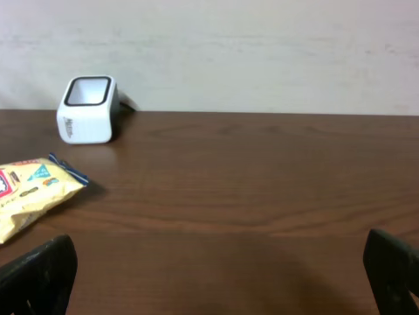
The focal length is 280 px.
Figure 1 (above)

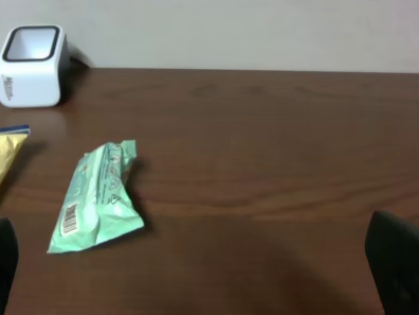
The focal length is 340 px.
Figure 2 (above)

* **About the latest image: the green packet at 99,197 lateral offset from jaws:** Left by 73 mm
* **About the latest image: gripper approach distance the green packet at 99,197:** 163 mm
